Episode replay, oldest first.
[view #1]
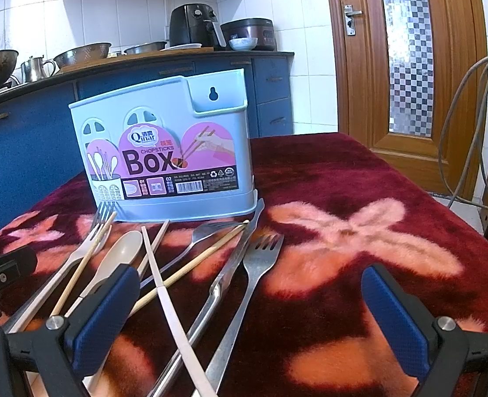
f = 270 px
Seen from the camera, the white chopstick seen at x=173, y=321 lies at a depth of 13.4 cm.
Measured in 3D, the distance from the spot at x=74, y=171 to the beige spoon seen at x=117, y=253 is 59.6 cm.
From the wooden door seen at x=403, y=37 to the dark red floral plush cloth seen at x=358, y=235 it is 141.2 cm.
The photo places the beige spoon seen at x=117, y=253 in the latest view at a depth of 20.1 cm.
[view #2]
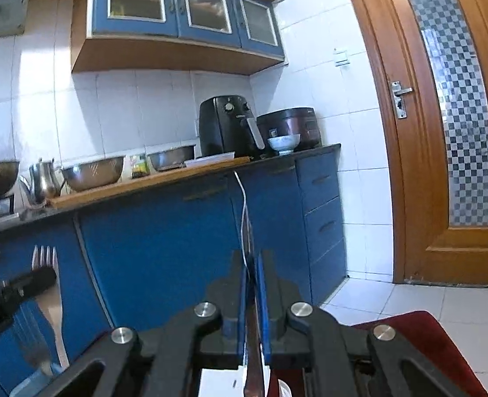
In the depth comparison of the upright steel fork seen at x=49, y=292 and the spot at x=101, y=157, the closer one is the upright steel fork seen at x=49, y=292.
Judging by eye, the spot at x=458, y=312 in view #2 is 86.3 cm from the camera.
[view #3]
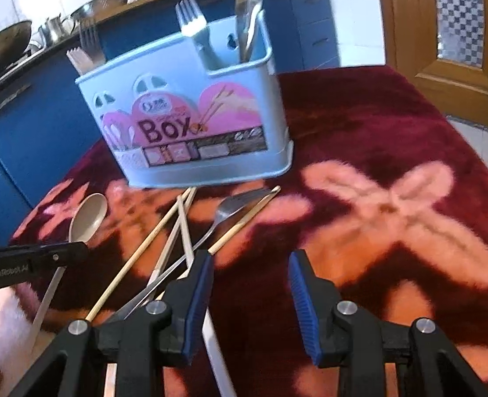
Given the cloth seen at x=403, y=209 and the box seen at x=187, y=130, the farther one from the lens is the box.
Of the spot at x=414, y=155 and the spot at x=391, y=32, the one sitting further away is the spot at x=391, y=32.
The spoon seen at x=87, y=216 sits 23.2 cm from the camera.
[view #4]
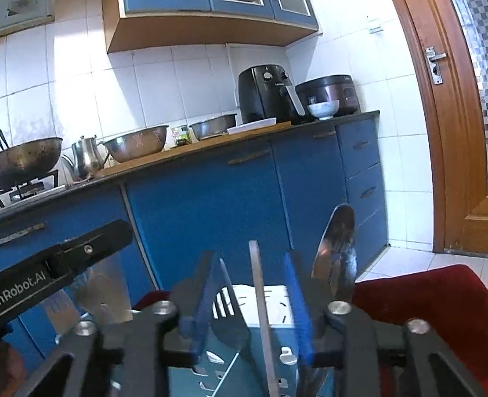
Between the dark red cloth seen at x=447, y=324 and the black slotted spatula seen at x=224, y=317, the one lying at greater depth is the dark red cloth.
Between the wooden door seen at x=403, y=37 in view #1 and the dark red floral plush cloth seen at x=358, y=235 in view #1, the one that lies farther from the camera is the wooden door.
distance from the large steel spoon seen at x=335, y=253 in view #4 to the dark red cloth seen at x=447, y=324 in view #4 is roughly 24.6 cm
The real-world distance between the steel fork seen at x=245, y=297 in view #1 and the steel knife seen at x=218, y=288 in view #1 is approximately 1.7 cm.
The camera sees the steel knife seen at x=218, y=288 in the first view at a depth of 16.0 cm.
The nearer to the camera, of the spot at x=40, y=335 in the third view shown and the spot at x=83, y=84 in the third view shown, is the spot at x=40, y=335 in the third view shown.
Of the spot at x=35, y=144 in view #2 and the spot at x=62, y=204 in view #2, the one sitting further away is the spot at x=35, y=144 in view #2.
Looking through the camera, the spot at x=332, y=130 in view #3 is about 28.3 cm away.
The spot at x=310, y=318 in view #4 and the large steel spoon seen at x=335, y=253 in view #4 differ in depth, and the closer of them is the spot at x=310, y=318 in view #4.
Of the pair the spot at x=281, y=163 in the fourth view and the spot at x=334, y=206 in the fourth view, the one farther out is the spot at x=334, y=206 in the fourth view.
